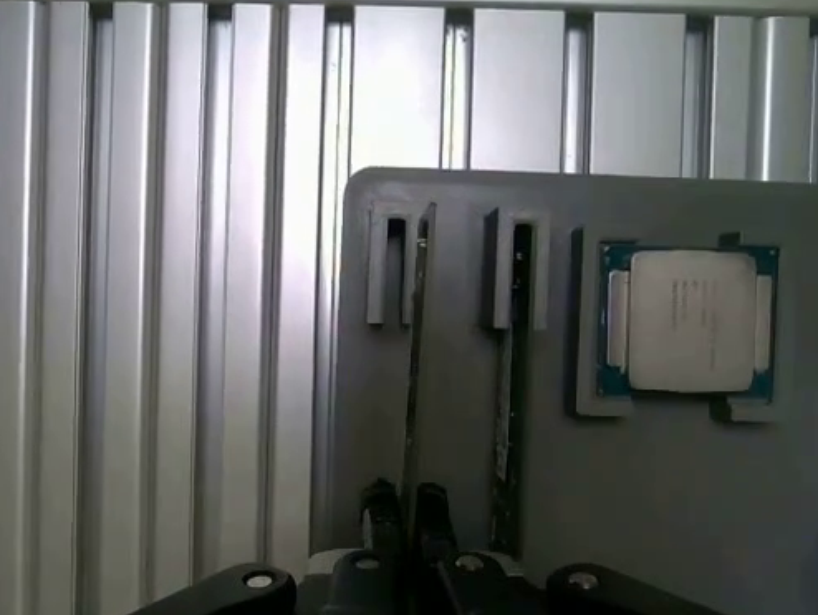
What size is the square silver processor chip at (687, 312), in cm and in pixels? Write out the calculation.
Real size ≈ 4.0 cm
Edge pixels: (687, 251), (687, 392)
Size in the image = 392 - 251 = 141 px
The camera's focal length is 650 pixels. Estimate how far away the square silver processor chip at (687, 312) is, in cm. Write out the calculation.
Distance from the camera = focal length * real size / size in the image = 650 * 4.0 / 141 = 18.4 cm
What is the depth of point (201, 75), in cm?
21.4
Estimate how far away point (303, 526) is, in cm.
21.2
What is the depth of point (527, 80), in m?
0.209
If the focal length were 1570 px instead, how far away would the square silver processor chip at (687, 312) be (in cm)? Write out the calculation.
Distance from the camera = focal length * real size / size in the image = 1570 * 4.0 / 141 = 44.5 cm
